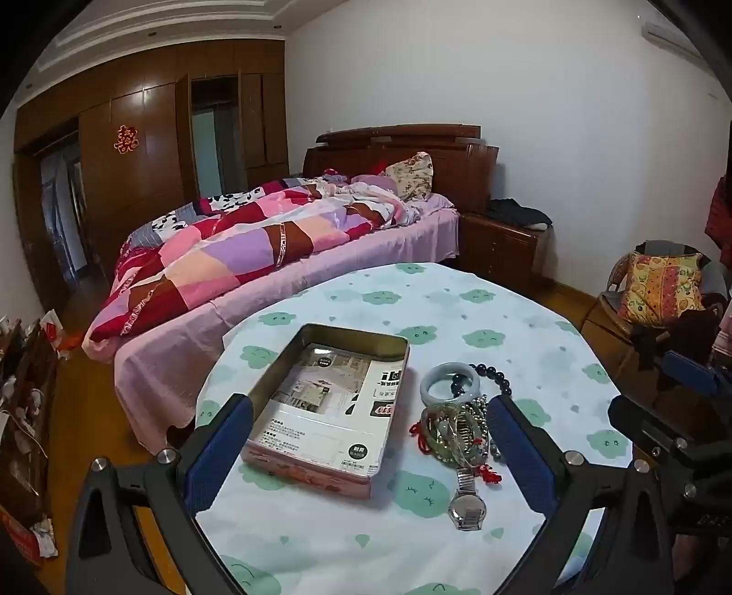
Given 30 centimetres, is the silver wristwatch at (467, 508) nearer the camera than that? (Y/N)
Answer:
Y.
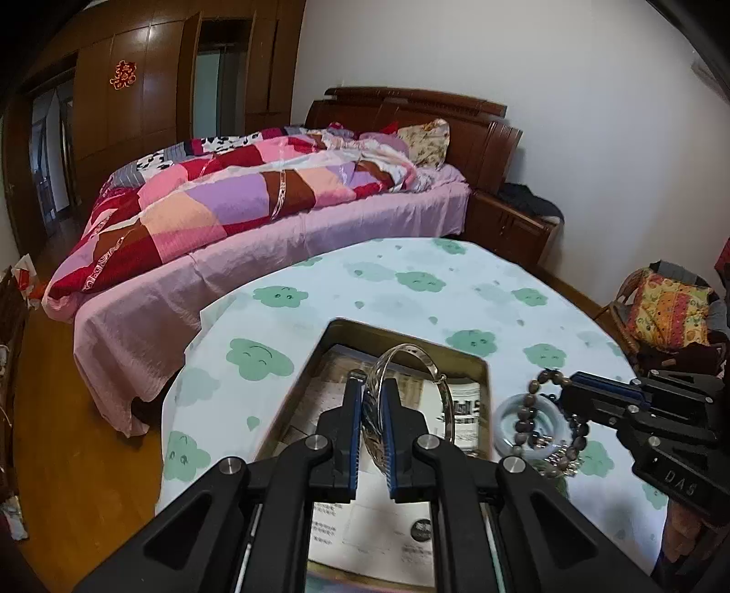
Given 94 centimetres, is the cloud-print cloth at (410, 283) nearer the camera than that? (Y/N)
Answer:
Y.
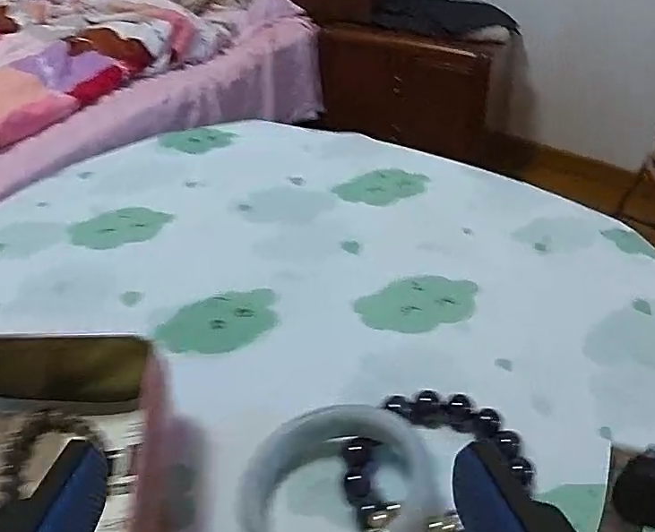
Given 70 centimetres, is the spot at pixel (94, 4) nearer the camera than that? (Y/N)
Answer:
N.
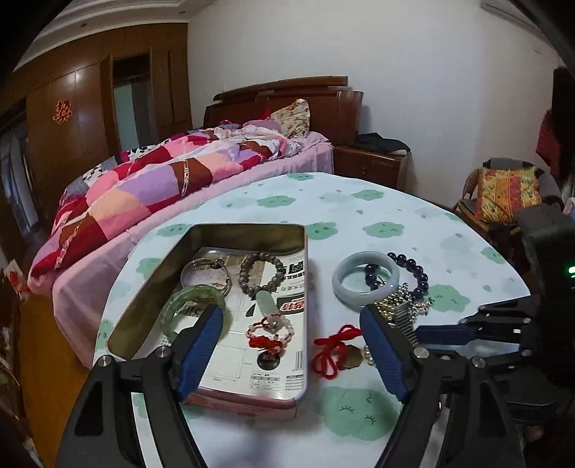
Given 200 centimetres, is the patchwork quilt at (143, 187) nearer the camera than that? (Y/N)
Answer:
Y.
